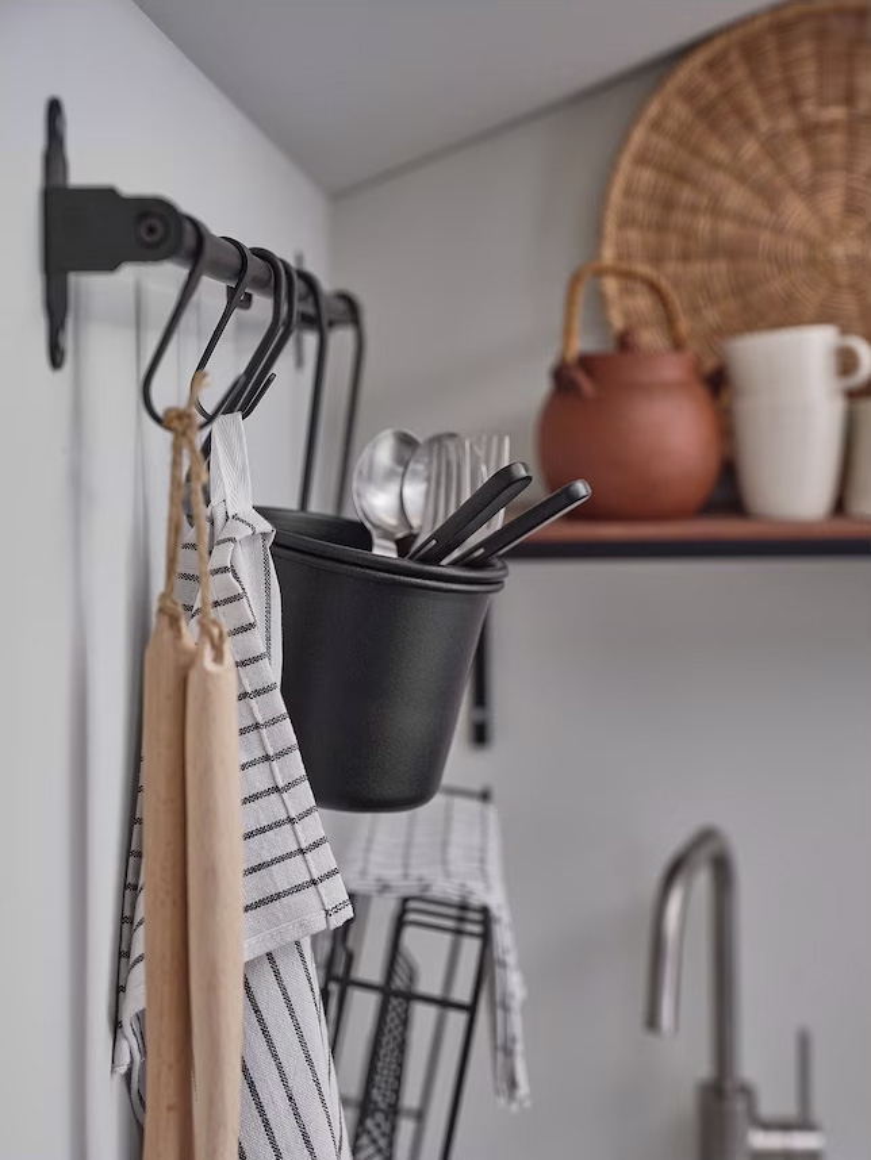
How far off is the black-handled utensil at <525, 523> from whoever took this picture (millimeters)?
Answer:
996 mm
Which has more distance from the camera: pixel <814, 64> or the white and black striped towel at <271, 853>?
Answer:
pixel <814, 64>
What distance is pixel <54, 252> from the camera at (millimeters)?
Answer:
905 mm
